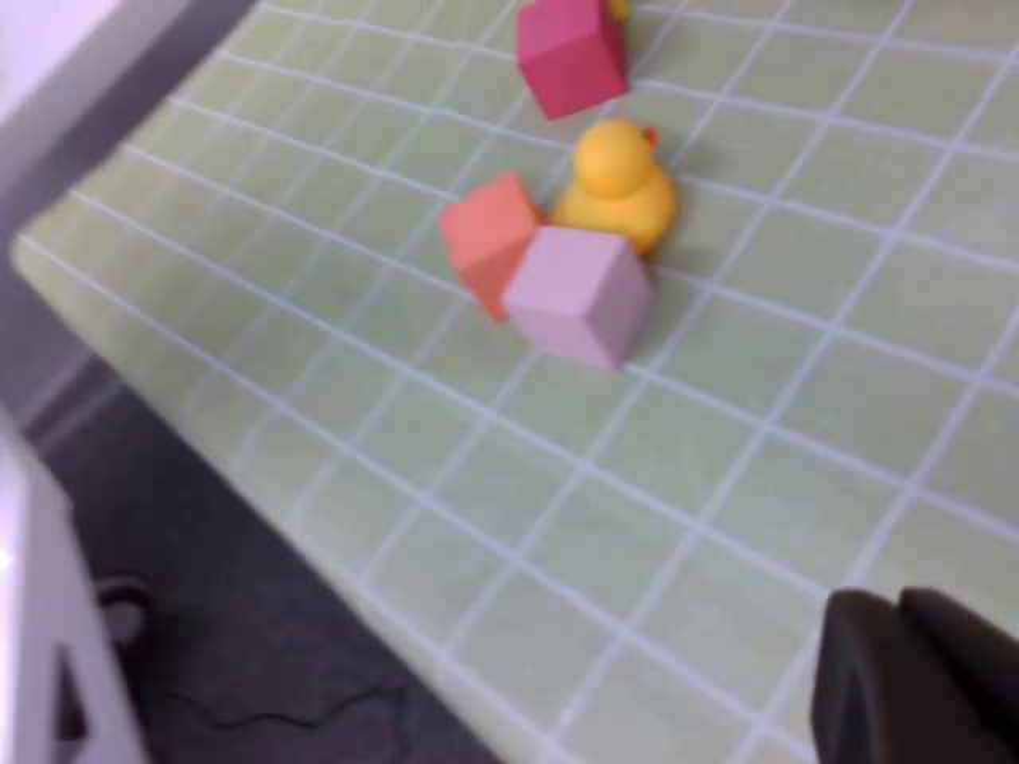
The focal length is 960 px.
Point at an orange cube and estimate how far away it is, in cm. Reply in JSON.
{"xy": [491, 239], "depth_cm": 36.5}
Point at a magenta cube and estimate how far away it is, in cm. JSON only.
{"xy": [569, 56], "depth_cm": 41.5}
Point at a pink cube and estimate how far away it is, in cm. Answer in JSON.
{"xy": [578, 293], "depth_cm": 32.9}
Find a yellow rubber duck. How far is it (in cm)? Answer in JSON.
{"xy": [621, 190], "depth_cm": 35.5}
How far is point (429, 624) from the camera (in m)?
0.329
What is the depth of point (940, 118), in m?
0.348
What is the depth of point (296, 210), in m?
0.482
